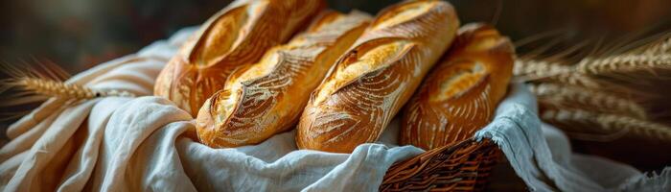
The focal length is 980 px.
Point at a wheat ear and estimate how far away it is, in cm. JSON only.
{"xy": [63, 89], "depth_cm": 112.9}
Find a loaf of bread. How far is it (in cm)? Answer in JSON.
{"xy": [277, 84], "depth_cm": 106.9}
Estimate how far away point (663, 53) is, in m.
1.19
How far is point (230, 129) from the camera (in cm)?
102.1
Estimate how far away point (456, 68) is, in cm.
118.3
